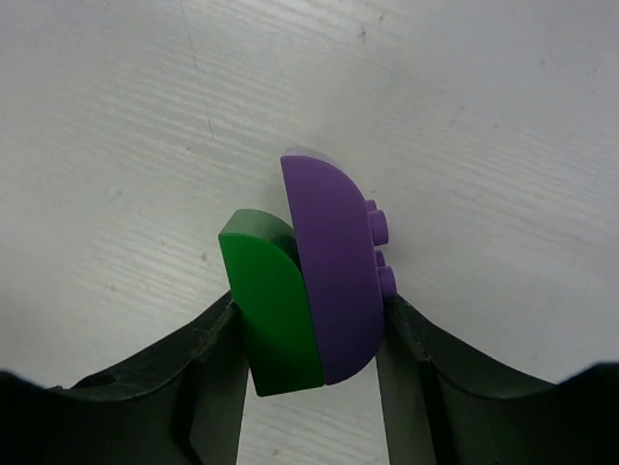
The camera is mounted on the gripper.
Quick one: depth of the surface at 463,384? [mm] Answer: Around 69mm.
Quick one: depth of the surface at 550,281? [mm] Answer: Around 163mm.
Quick one: depth of the surface at 406,92? [mm] Answer: Around 150mm.
Quick one: depth of the surface at 229,5? [mm] Answer: Around 146mm.
Quick one: depth of the surface at 501,265? [mm] Answer: Around 162mm.
